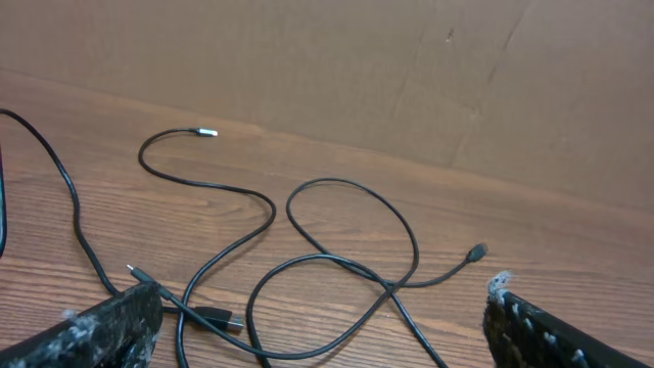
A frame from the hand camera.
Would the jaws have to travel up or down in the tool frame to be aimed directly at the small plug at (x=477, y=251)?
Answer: It's down in the gripper's frame.
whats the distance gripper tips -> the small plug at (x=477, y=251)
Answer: Around 376 millimetres to the small plug at (x=477, y=251).
